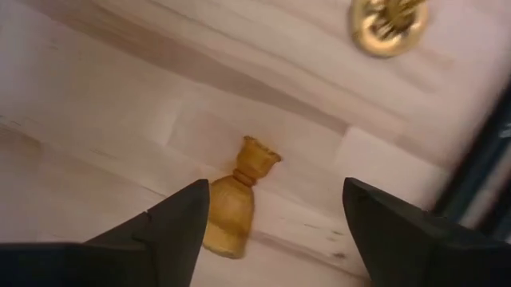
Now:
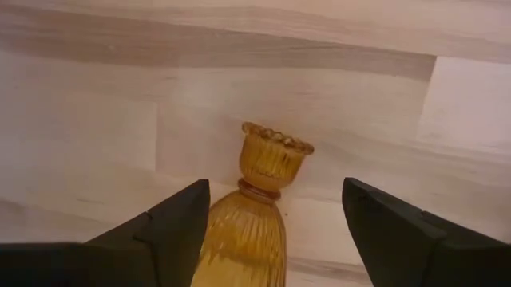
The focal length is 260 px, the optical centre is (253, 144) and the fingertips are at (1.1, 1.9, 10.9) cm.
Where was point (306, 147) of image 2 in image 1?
[277, 157]
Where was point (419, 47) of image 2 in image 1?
[343, 117]
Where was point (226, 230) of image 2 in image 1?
[218, 201]
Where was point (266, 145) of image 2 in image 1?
[257, 151]
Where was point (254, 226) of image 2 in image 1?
[237, 199]
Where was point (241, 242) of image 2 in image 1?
[227, 212]
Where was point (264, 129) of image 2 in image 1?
[258, 142]
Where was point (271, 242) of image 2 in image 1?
[245, 215]
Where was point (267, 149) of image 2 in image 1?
[257, 153]
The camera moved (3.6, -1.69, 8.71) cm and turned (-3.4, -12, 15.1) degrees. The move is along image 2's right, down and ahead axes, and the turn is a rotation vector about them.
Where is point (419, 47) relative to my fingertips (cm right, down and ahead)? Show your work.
Same point in image 1: (343, 117)
Lens distortion: small
Without the rotation = (343, 117) rotated by (3.4, 12, -15.1) degrees = (397, 65)
Disparity in x = 397 - 419 = -22 px
Pixels from centre = 397 - 253 = 144 px
Depth = (focal length * move right - pixels from centre * move ahead) / disparity = (260 * 3.6 - 144 * 8.71) / (-22) = (936 - 1254.24) / (-22) = -318.24 / (-22) = 14.5 cm
Right of the camera ~ 9.4 cm
Down from the camera ~ -5.5 cm
From the fingertips = (right, down, depth) - fingertips = (9.4, -5.5, 14.5) - (1.1, 1.9, 10.9) = (8.3, -7.4, 3.6) cm
Between the fingers? no
